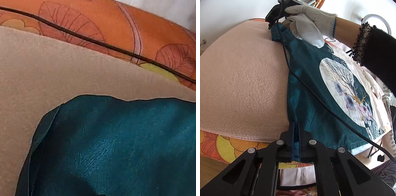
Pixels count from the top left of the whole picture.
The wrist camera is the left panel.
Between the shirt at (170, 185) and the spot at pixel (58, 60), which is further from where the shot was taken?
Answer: My answer is the spot at pixel (58, 60).
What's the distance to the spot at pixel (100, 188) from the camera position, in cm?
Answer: The depth is 11.0 cm.
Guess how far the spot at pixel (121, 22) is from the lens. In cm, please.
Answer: I'd estimate 21.7 cm.
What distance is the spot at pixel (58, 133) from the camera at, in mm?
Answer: The depth is 125 mm.
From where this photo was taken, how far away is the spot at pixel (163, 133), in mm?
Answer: That's 138 mm.
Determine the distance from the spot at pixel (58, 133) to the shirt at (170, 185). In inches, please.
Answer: About 2.9 in apart.
